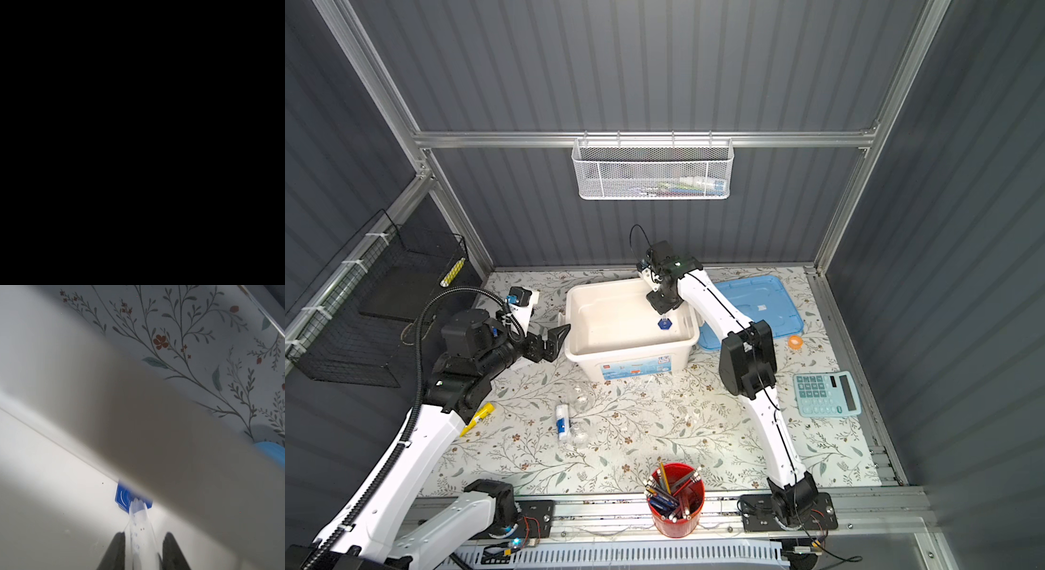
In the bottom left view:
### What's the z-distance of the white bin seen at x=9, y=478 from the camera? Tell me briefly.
17.6 cm, roughly.

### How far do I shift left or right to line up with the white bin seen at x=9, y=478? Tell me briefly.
About 13.1 cm left, I think.

